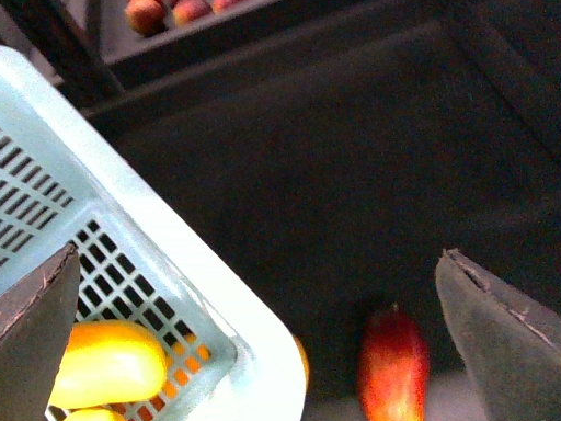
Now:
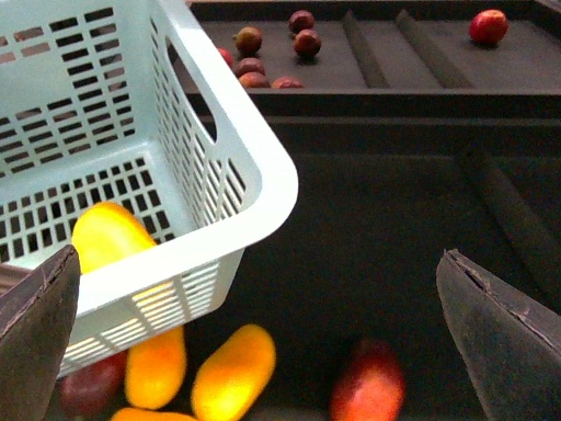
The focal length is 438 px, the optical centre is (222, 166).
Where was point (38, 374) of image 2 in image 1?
on the gripper
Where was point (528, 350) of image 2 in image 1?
on the gripper
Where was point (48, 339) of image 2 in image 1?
on the gripper
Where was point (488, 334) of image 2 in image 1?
on the gripper
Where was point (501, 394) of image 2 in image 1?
on the gripper
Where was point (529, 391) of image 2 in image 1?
on the gripper
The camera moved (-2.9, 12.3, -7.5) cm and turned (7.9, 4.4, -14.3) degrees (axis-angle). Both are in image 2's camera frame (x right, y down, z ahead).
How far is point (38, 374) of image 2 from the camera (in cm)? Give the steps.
Match in image 1: it moves with the camera, so can't triangulate
Depth ≈ 8.2 cm
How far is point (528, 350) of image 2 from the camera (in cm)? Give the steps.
Match in image 1: it moves with the camera, so can't triangulate
Depth ≈ 7.3 cm
